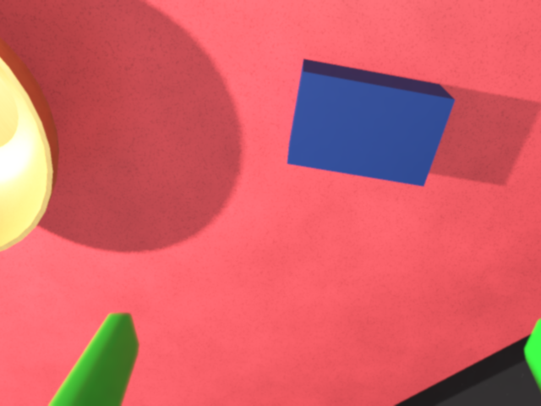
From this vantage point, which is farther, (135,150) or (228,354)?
(228,354)

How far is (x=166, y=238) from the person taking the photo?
0.331 m

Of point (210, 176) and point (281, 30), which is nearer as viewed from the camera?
point (281, 30)

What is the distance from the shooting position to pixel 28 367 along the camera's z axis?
0.417 metres

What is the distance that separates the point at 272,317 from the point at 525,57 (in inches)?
10.47

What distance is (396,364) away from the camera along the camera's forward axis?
1.262ft

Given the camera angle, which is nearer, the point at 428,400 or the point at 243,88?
the point at 243,88

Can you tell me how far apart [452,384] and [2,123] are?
48.7 centimetres

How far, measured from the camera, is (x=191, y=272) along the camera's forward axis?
346 mm

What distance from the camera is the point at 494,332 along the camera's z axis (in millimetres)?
357

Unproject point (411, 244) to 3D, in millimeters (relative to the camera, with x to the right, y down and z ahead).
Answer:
(107, 32, 318)

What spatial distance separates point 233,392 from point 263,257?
0.548 ft

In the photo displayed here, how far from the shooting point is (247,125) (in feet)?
0.921

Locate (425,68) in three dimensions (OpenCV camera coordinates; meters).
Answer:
(0.094, -0.082, 0.253)

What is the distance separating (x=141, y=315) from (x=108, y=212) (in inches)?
4.03

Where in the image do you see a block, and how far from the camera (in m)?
(367, 123), 0.240 m

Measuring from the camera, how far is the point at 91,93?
0.279 m

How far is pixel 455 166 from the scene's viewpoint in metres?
0.283
